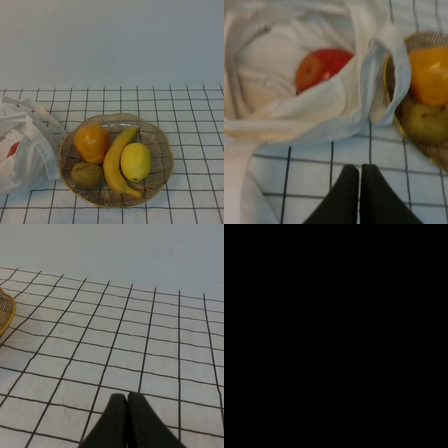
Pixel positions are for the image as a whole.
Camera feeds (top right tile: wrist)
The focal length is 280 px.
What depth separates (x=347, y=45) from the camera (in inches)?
13.23

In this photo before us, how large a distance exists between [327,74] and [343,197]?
20.5 cm

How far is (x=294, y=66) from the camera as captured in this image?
13.60 inches

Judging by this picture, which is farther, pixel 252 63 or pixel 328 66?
pixel 252 63

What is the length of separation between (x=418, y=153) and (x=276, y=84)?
0.193 m

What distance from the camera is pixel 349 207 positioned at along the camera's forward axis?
81 mm

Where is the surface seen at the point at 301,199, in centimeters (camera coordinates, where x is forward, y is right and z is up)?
(28.5, -3.5, -8.9)

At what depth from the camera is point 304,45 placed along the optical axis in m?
0.352

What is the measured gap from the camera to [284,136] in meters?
0.239

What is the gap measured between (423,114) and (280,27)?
0.203 m

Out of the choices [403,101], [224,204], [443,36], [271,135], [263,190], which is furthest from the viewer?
[443,36]

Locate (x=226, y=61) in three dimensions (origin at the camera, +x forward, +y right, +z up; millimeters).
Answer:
(278, -104, 49)

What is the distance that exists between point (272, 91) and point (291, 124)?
3.67 inches

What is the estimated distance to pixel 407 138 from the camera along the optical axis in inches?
13.01

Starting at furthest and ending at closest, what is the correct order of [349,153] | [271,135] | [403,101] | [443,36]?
[443,36], [403,101], [349,153], [271,135]

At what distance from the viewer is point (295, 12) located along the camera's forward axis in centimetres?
32.9

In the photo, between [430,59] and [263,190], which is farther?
[430,59]

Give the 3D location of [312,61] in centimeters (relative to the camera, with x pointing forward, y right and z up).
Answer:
(29.8, -2.4, 5.4)

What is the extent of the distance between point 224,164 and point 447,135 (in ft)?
0.812

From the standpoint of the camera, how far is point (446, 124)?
32.9 centimetres

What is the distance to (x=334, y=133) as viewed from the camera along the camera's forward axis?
25.2 cm

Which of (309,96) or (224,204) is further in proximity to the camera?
(309,96)

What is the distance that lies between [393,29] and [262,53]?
170 millimetres
